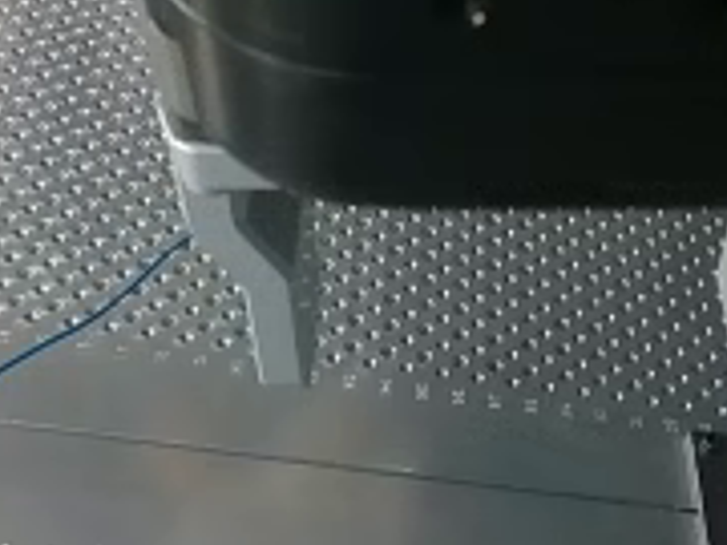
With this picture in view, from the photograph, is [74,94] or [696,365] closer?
[696,365]

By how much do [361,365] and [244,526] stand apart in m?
0.121

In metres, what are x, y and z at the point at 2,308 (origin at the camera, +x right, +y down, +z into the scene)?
(-0.189, 0.019, 0.657)

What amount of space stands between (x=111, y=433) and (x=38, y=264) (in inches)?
4.79

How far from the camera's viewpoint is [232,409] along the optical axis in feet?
2.071

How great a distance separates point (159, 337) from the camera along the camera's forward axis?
659 millimetres

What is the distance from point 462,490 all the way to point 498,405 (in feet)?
0.204

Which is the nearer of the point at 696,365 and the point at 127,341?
the point at 127,341

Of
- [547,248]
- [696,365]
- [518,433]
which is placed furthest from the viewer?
[547,248]

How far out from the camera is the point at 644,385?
68.3 centimetres

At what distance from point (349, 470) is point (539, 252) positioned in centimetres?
20.8

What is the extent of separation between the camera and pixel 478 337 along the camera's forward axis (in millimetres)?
692

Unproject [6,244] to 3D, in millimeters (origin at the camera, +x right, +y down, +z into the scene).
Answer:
(-196, -15, 690)

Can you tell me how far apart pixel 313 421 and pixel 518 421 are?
11.1 centimetres

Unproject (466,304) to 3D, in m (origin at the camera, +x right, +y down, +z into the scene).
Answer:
(0.060, 0.019, 0.707)

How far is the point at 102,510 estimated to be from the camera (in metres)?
0.580

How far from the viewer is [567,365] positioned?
2.252 feet

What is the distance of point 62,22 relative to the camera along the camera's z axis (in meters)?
0.836

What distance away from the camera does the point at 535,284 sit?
728mm

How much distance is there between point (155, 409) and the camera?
24.59 inches

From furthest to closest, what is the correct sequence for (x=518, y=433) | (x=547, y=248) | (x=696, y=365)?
(x=547, y=248)
(x=696, y=365)
(x=518, y=433)

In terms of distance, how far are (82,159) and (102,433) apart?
0.204 m
